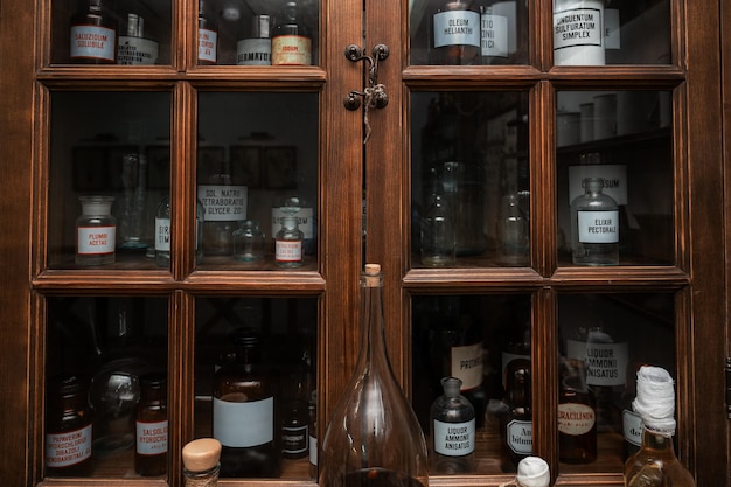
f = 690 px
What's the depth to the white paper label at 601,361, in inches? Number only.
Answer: 42.0
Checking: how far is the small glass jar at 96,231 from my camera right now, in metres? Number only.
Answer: 1.039
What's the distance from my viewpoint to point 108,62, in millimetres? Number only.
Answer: 1031
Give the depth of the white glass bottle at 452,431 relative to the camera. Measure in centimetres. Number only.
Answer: 102.8
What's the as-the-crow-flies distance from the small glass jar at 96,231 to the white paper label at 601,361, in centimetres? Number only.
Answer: 79.7
